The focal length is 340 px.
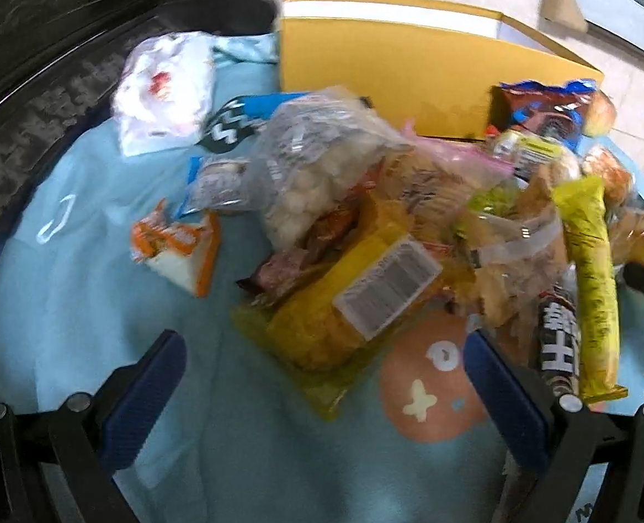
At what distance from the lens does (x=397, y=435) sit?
149 millimetres

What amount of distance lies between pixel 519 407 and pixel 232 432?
0.424ft

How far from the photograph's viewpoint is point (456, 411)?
0.156 metres

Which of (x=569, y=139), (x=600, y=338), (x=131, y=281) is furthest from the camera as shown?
(x=569, y=139)

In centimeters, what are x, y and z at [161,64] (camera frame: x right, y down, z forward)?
(-16.3, -19.5, 27.2)

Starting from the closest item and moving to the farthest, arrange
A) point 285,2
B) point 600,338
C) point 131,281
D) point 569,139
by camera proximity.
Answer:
1. point 600,338
2. point 131,281
3. point 569,139
4. point 285,2

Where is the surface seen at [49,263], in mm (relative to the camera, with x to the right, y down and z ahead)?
(-188, 6, 179)

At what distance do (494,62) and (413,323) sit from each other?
0.219m

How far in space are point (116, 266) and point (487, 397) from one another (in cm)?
22.1

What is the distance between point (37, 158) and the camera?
0.194m

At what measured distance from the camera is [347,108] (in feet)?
0.583

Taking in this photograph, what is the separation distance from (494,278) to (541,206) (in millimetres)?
48

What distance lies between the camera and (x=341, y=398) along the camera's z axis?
0.162 m

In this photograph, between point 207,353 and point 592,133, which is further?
point 592,133

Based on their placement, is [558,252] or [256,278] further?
[256,278]

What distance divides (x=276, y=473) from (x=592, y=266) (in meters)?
0.205

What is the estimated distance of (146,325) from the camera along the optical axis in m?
0.179

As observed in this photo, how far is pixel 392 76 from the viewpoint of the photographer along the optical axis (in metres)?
0.233

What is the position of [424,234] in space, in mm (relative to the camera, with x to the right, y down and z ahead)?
(56, -14, 178)

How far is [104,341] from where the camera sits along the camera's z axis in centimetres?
16.6

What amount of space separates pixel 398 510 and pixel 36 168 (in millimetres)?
332

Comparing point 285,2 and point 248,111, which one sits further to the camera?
point 285,2

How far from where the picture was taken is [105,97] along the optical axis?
0.268 meters
